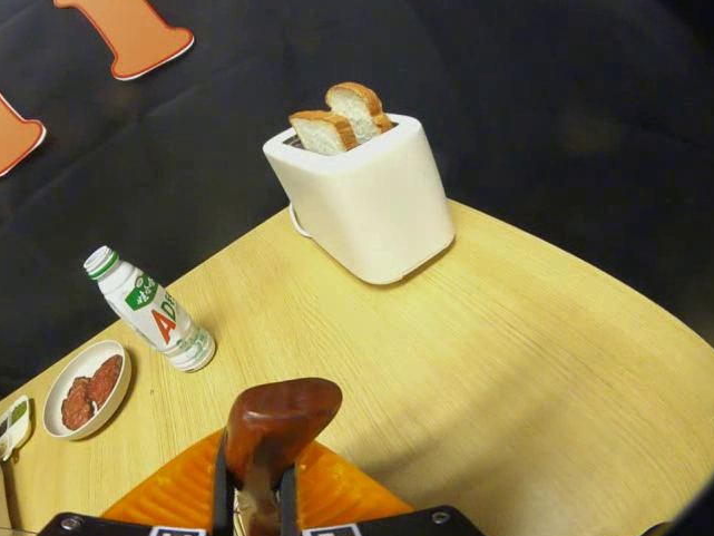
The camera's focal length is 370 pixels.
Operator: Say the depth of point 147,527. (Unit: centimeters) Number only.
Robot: 5.3
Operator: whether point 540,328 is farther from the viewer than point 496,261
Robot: No
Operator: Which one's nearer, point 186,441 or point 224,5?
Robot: point 186,441
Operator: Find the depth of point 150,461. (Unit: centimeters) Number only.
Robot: 28.3
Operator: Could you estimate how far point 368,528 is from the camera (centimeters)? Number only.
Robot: 6.7
